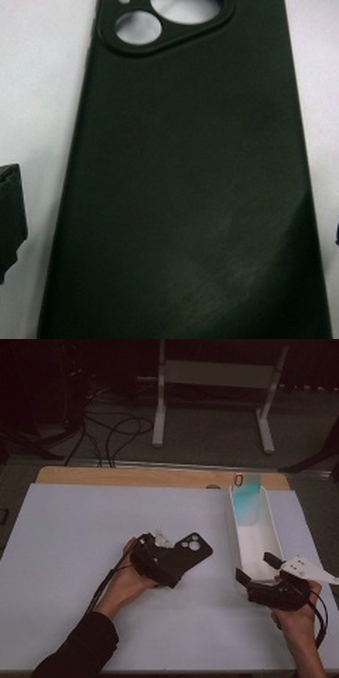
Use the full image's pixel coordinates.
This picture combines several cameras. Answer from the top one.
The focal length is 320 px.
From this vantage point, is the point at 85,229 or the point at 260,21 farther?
the point at 260,21

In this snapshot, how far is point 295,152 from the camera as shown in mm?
105

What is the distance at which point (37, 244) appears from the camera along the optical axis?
9.6 centimetres

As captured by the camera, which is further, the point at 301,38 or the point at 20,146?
the point at 301,38

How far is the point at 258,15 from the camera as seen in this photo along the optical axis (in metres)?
0.127

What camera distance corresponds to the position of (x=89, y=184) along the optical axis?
94 mm

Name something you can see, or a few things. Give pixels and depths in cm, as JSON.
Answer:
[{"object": "case", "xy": [186, 189], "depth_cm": 9.7}]

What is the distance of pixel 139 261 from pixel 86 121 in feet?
0.155

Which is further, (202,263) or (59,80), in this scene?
(59,80)

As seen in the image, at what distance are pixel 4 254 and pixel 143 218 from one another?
0.037 m

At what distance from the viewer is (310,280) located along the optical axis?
90mm

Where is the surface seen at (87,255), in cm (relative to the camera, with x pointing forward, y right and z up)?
(8.7, -2.2, -2.4)

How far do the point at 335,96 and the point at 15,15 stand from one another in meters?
0.135

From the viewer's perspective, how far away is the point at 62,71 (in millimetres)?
122

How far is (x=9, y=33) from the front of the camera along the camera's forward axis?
127 millimetres

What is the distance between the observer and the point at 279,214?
0.097 metres

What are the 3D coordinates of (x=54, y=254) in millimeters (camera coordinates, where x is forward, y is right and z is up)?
(88, -32, -24)
